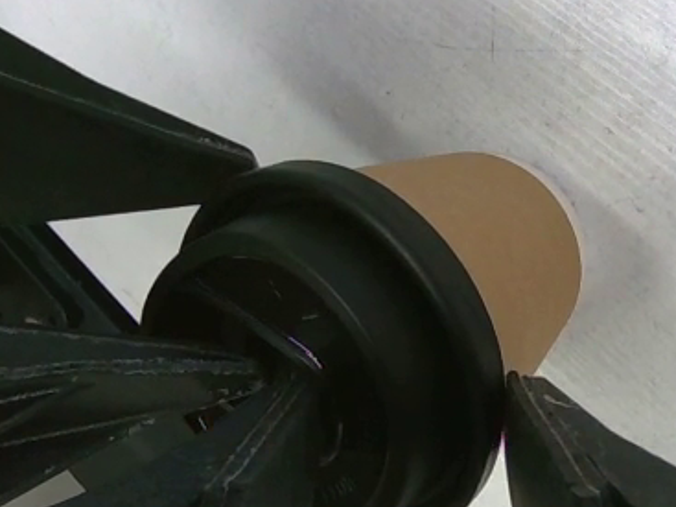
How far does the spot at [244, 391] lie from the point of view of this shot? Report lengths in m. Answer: 0.154
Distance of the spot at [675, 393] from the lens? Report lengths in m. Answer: 0.204
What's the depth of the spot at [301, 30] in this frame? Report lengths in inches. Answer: 9.8
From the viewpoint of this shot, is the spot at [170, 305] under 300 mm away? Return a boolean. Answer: True
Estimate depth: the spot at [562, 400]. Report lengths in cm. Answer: 12.0
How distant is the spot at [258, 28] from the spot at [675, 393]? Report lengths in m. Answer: 0.184
